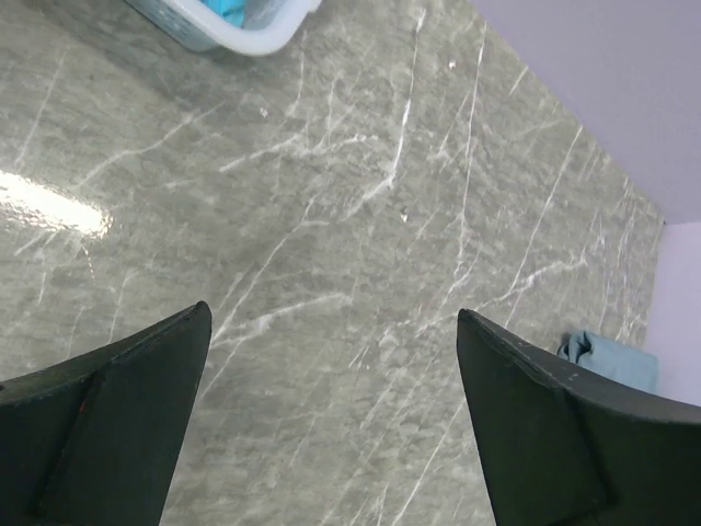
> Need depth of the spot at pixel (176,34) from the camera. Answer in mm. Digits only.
306
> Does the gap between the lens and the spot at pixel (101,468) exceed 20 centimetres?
No
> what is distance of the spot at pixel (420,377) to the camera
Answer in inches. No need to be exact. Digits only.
18
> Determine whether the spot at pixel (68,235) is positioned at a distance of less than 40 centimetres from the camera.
Yes
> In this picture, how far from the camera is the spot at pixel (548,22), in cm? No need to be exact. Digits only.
51
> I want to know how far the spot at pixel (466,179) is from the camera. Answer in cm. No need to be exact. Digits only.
51
